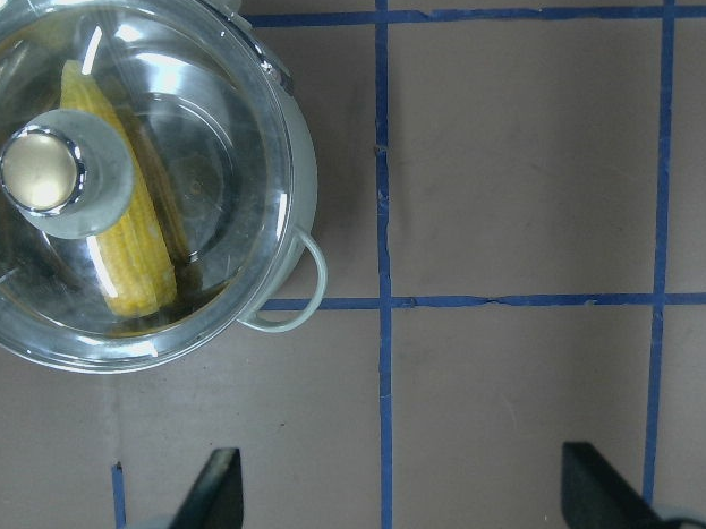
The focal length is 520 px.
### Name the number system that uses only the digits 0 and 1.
binary

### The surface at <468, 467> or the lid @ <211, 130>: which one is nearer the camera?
The lid @ <211, 130>.

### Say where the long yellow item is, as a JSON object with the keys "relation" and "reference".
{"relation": "in", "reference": "pot"}

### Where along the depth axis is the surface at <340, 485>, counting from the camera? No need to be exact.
Approximately 0.48 metres.

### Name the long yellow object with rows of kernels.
an ear of corn

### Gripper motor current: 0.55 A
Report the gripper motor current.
0.55 A

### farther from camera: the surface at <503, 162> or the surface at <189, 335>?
The surface at <503, 162>.

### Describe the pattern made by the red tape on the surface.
The tape is blue, not red; it forms a grid.

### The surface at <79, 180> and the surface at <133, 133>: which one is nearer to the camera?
The surface at <79, 180>.

